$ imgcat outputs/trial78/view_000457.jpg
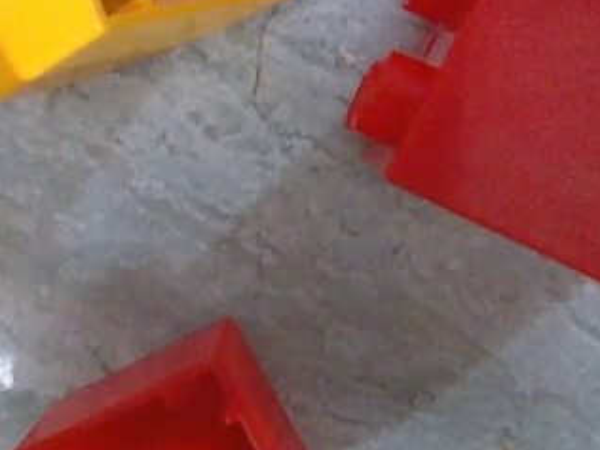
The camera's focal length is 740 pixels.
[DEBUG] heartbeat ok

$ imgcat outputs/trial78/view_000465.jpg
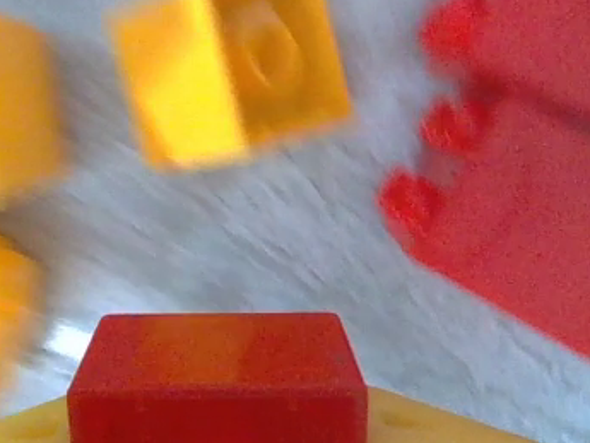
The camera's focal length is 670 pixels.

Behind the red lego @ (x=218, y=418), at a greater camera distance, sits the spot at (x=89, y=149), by 71 mm.
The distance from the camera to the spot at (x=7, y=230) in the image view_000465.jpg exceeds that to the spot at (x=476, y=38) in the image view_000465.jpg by 35 mm.
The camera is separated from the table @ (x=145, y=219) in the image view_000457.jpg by 107 mm.
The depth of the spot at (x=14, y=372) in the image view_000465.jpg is 149 mm.
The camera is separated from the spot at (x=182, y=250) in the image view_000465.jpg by 145 mm.
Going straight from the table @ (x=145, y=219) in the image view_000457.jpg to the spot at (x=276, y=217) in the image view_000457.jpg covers 19 mm.
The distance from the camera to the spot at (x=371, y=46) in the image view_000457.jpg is 104 mm.
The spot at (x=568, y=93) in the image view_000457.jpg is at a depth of 74 mm.
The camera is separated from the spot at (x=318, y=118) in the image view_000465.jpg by 127 mm.
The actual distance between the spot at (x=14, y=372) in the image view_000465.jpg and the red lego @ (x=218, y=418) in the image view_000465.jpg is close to 98 mm.
